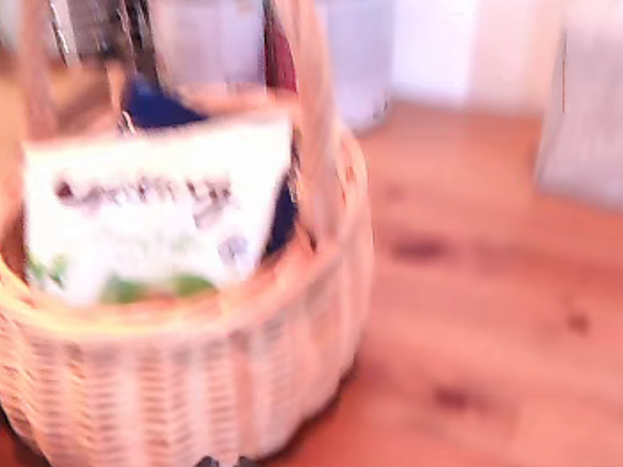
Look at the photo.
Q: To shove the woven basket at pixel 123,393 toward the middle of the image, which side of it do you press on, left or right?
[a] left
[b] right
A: [a] left
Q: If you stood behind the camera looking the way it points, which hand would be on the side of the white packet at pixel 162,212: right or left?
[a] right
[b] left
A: [b] left
